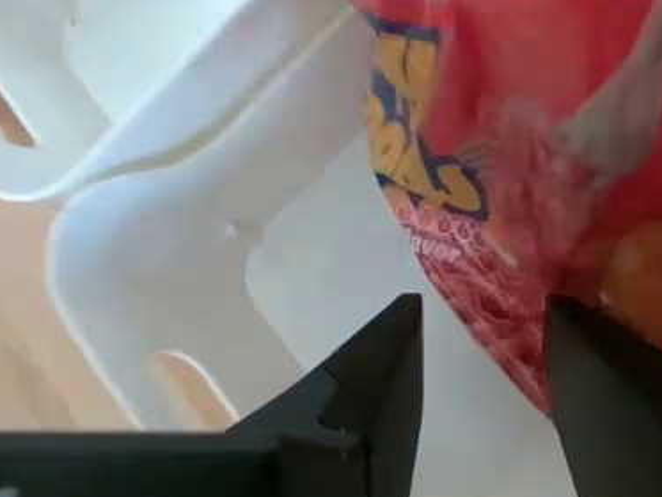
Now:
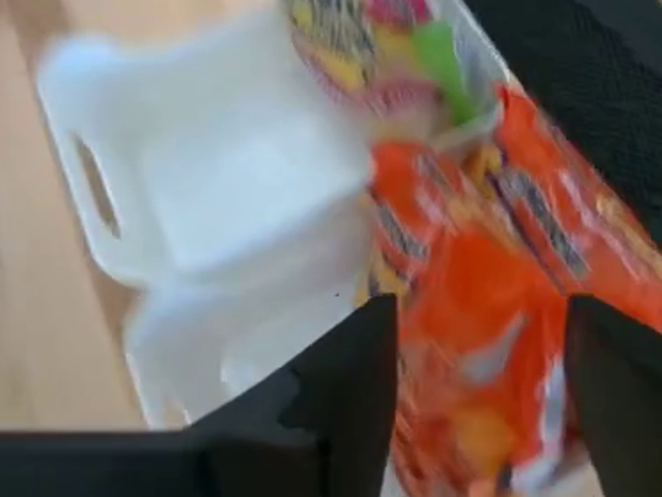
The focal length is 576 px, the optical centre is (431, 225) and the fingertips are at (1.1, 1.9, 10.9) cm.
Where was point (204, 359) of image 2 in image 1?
[215, 270]
